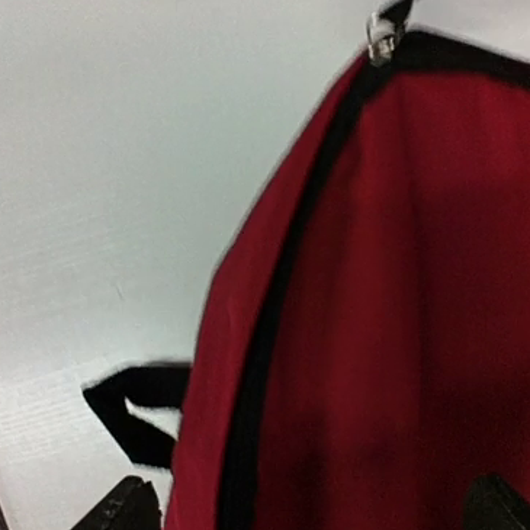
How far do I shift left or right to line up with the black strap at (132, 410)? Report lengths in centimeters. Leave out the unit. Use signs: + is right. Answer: -9.7
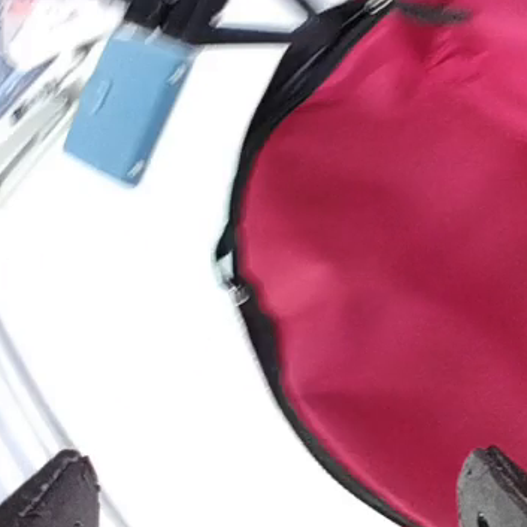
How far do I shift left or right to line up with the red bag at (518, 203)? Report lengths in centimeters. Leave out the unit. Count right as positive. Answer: 10.6
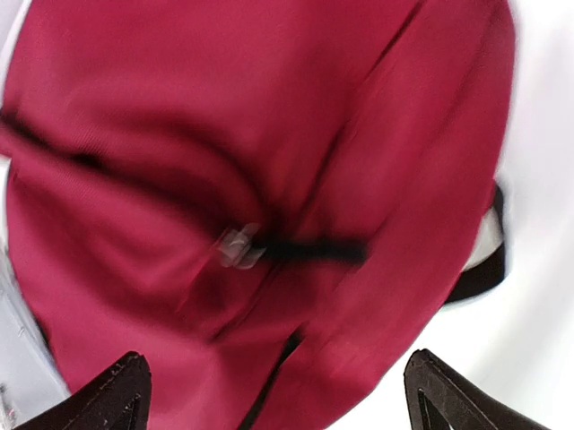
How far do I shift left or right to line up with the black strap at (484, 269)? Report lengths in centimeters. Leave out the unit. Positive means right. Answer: 12.9
